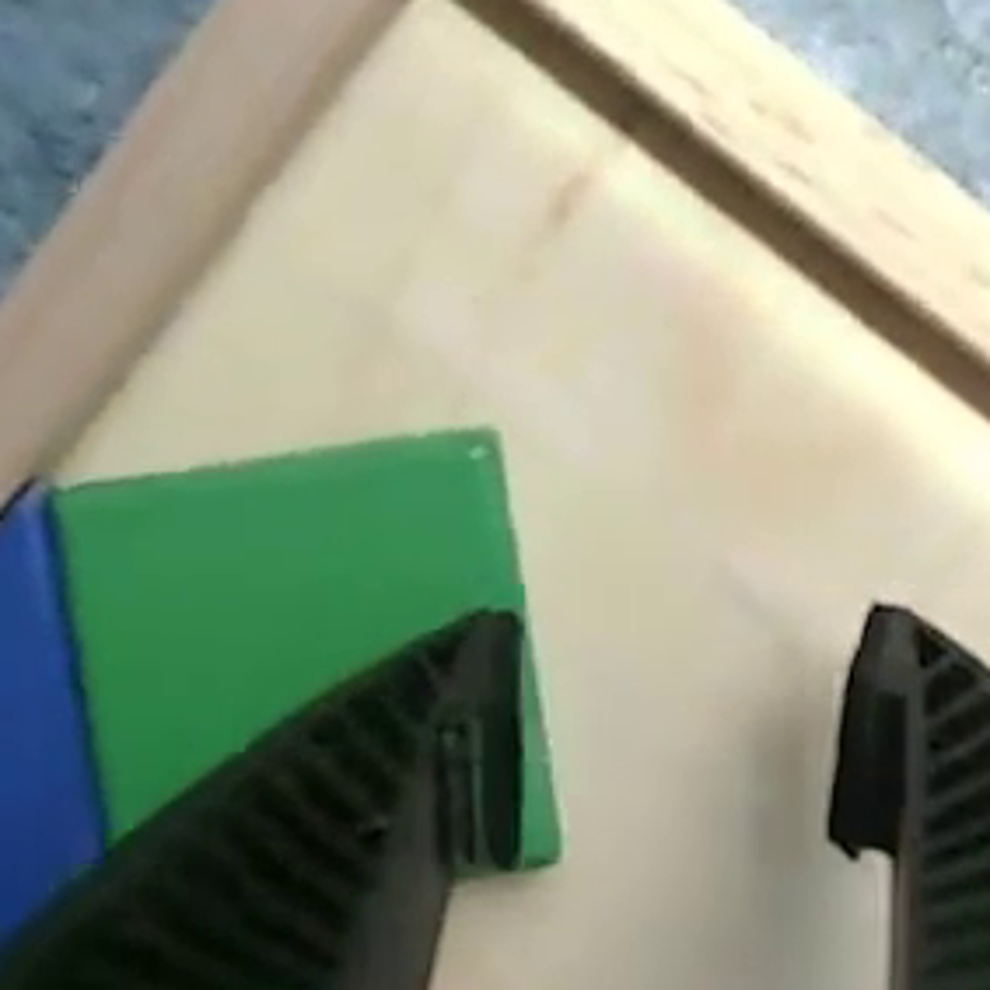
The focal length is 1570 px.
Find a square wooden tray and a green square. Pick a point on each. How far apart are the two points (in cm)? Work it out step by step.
Square wooden tray: pixel (467, 166), depth ≈ 13.0 cm
Green square: pixel (236, 589), depth ≈ 12.2 cm
Difference in the image plane ≈ 3.8 cm
Depth difference = 13.0 - 12.2 = 0.8 cm
Total distance = √(difference in the image plane² + depth difference²) = √(3.8² + 0.8²) = 3.9 cm
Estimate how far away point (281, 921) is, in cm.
9.0
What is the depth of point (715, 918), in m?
0.134
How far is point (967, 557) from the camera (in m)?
0.133
